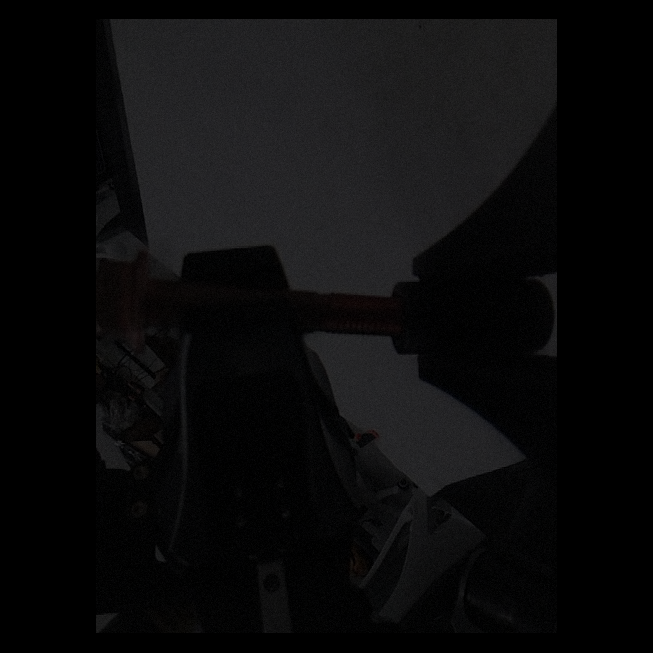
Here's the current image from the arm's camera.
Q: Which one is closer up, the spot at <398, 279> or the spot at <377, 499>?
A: the spot at <398, 279>
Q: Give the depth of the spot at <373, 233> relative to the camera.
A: around 41.5 cm
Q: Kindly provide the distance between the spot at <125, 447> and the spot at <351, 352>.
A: around 177.4 cm
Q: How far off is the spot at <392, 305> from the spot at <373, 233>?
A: around 31.9 cm
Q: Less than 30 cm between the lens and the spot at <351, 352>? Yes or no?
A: no
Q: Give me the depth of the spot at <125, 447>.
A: around 205.1 cm
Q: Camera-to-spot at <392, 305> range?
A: around 10.7 cm
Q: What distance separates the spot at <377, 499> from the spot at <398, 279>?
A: around 193.5 cm
